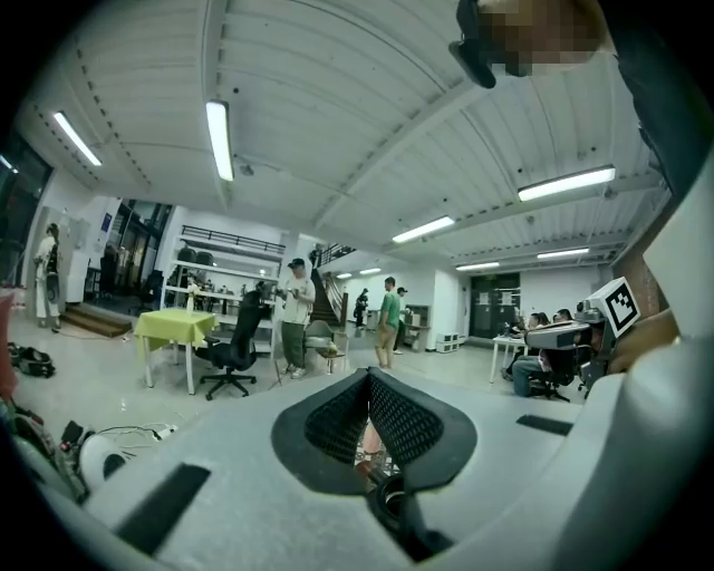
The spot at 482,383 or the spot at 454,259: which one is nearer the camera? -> The spot at 482,383
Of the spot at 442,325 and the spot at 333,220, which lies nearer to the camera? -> The spot at 333,220
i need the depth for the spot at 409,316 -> 479 cm
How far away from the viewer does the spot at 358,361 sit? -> 316 cm
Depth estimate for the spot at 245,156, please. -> 165 cm
